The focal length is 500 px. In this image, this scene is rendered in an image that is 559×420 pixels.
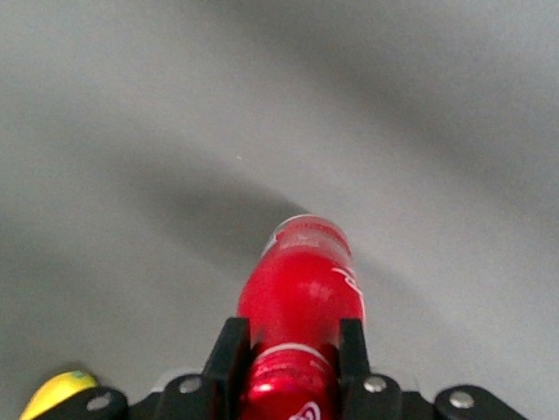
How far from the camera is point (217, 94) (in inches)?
14.54

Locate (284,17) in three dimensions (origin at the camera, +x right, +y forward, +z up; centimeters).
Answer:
(0.4, 35.8, 14.2)

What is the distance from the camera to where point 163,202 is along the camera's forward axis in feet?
1.259

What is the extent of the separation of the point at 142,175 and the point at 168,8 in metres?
0.125

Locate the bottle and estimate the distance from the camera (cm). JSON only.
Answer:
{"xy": [293, 361], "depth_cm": 12.5}

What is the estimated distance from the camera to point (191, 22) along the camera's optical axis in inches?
14.33

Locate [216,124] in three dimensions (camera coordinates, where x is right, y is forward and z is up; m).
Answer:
(-0.047, 0.372, 0.064)

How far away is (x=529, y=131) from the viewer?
13.93 inches

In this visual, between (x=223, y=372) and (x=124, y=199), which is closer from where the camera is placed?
(x=223, y=372)

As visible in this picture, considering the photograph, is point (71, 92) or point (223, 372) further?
point (71, 92)

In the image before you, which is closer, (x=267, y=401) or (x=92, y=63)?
(x=267, y=401)

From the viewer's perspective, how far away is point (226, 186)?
378mm

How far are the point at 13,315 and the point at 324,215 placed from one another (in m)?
0.253

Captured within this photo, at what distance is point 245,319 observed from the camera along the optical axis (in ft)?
0.505

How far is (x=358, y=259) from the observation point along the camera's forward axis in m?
0.377

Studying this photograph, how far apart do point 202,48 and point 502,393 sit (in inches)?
13.75

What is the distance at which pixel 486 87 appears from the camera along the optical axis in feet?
1.155

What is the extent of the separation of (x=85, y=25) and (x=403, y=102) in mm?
243
